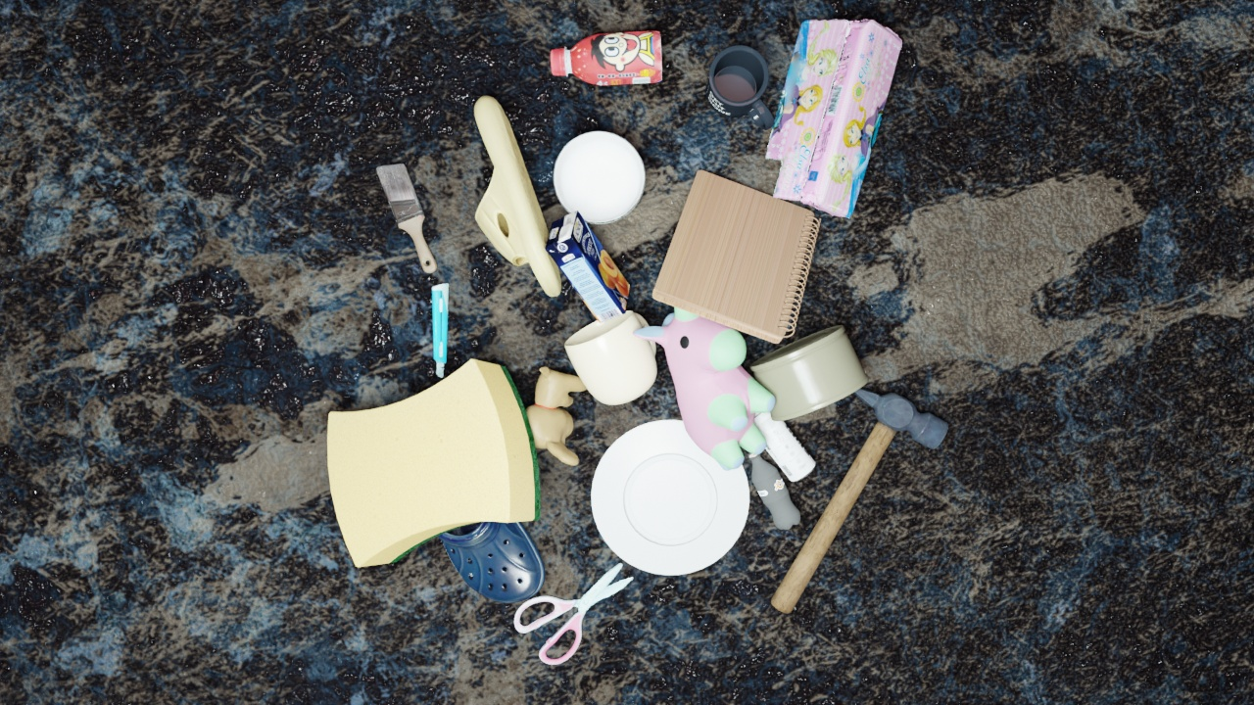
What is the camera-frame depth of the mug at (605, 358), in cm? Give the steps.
Edges: (596, 321), (629, 402)
Actual size parallel to the image plane ~ 11.1 cm
Apparent size = sqrt((629 - 596)**2 + (402 - 321)**2) = 87 px
Focal length ~ 900 px
Distance from the camera = focal length * actual size / apparent size = 900 * 11.1 / 87 = 114.8 cm
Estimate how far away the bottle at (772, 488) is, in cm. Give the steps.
Edges: (754, 456), (790, 528)
Actual size parallel to the image plane ~ 10.5 cm
Apparent size = sqrt((790 - 754)**2 + (528 - 456)**2) = 80 px
Distance from the camera = focal length * actual size / apparent size = 900 * 10.5 / 80 = 118.1 cm
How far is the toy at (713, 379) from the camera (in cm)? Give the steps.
Edges: (674, 309), (753, 456)
Actual size parallel to the image plane ~ 20.5 cm
Apparent size = sqrt((753 - 674)**2 + (456 - 309)**2) = 167 px
Distance from the camera = focal length * actual size / apparent size = 900 * 20.5 / 167 = 110.5 cm
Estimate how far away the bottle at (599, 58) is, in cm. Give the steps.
Edges: (550, 62), (662, 56)
Actual size parallel to the image plane ~ 14.0 cm
Apparent size = sqrt((662 - 550)**2 + (62 - 56)**2) = 112 px
Distance from the camera = focal length * actual size / apparent size = 900 * 14.0 / 112 = 112.5 cm
